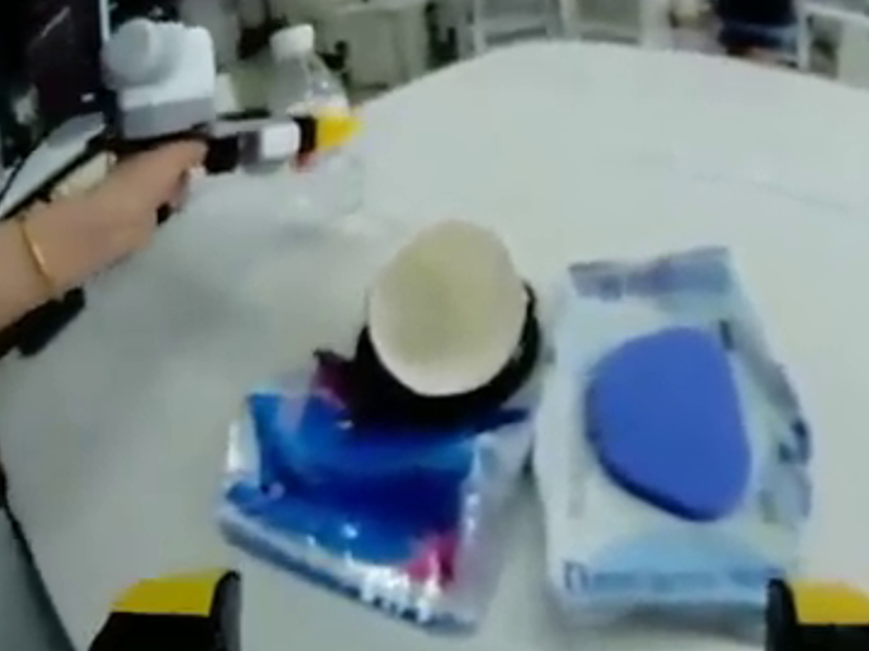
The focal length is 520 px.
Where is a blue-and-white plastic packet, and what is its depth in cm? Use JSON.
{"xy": [622, 557], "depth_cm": 17.6}
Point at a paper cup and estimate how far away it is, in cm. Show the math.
Position in the image: (450, 302)
Edge pixels: (390, 371), (509, 253)
Span in pixels = √((509 − 390)² + (371 − 253)²) = 168 px
Physical span ≈ 7.3 cm
Distance from the camera = focal length × physical span / span in pixels = 520 × 7.3 / 168 = 22.6 cm
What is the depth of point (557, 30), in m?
2.47
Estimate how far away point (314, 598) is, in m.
0.19
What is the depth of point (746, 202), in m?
0.38
